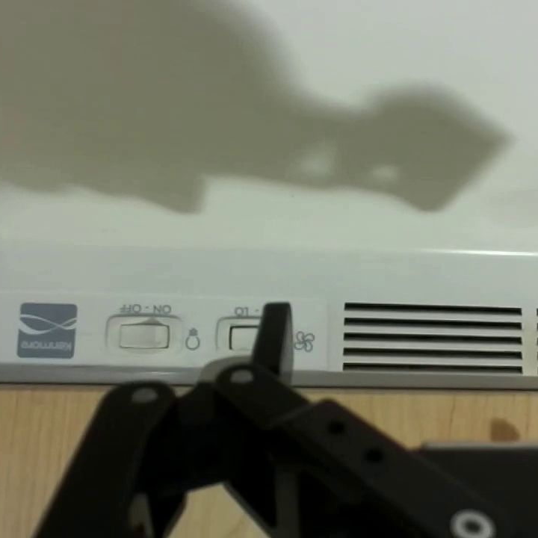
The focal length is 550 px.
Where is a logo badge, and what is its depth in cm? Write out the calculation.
Location: (45, 331)
Edges: (17, 329), (75, 332)
Size in the image = √((75 − 17)² + (332 − 329)²) = 58 px
Real size ≈ 2.3 cm
Distance = focal length × real size / size in the image = 550 × 2.3 / 58 = 21.8 cm
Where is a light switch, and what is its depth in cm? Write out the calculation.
Location: (143, 335)
Edges: (119, 334), (169, 334)
Size in the image = 169 − 119 = 50 px
Real size ≈ 2.1 cm
Distance = focal length × real size / size in the image = 550 × 2.1 / 50 = 23.1 cm
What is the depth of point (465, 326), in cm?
24.8
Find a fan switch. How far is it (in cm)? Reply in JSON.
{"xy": [242, 338], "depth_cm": 23.8}
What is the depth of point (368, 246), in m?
0.245
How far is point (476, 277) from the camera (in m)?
0.249
